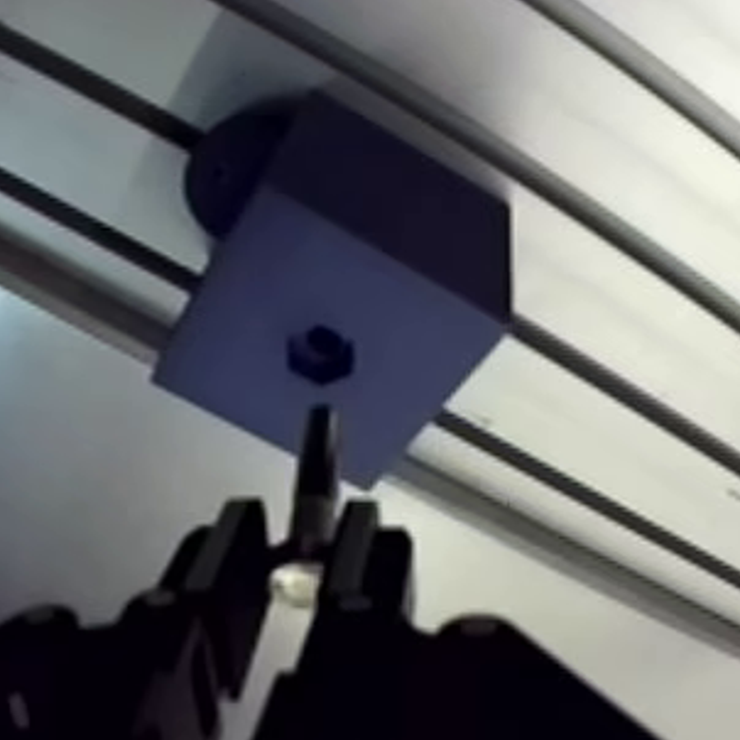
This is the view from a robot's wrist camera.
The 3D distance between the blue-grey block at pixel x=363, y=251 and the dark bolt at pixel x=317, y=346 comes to 0.04 m.
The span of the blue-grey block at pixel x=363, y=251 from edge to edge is 0.07 m.
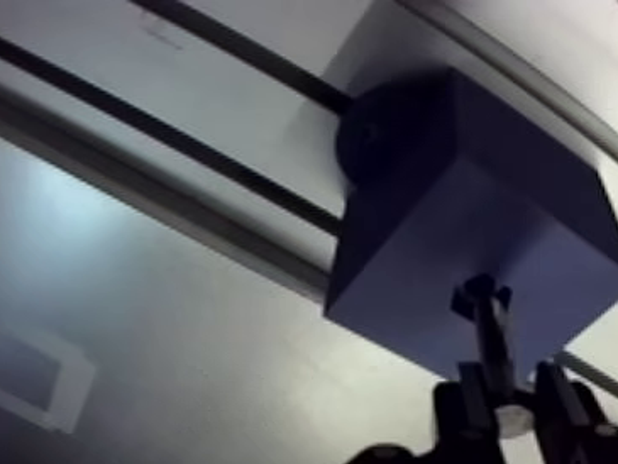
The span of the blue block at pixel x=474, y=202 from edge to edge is 0.11 m.
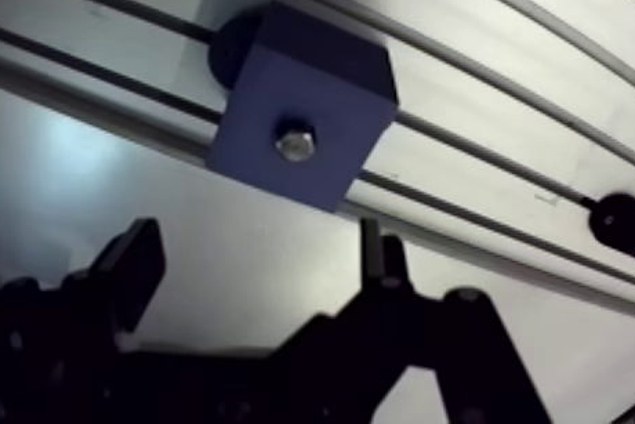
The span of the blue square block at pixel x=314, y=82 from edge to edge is 0.07 m.
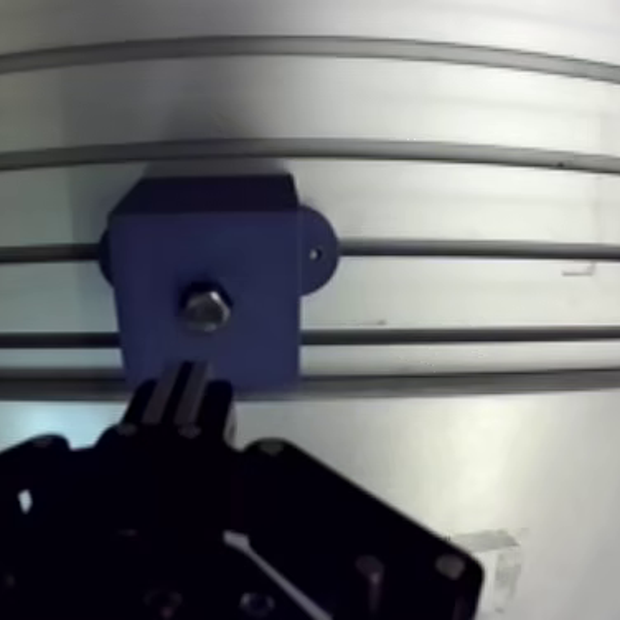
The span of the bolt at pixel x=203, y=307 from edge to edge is 0.02 m.
